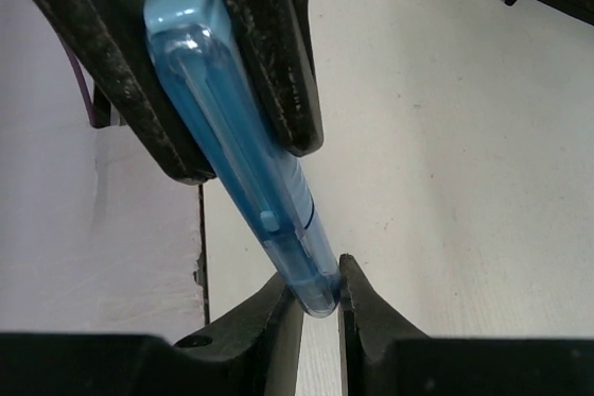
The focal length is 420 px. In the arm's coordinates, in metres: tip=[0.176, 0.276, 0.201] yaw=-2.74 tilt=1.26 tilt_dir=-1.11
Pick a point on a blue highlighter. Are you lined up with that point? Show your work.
Blue highlighter: at (192, 44)
Going straight down, the gripper lands at: (322, 263)
Error right in the image ≈ 0.003 m
Error up in the image ≈ 0.003 m
Image right, in the arm's axes = (cos(yaw), sin(yaw)) = (cos(-2.74), sin(-2.74)) = (-0.920, -0.391)
Image up, in the arm's axes = (-sin(yaw), cos(yaw)) = (0.391, -0.920)
Move = error right × image right + error up × image up = 0.003 × (-0.920, -0.391) + 0.003 × (0.391, -0.920) = (-0.002, -0.004) m
Goal = tip + move = (0.176, 0.276) + (-0.002, -0.004) = (0.174, 0.272) m
Distance to move = √((-0.002)² + (-0.004)²) = 0.004 m
Lined up (within 0.02 m)? 0.004 < 0.02, so yes
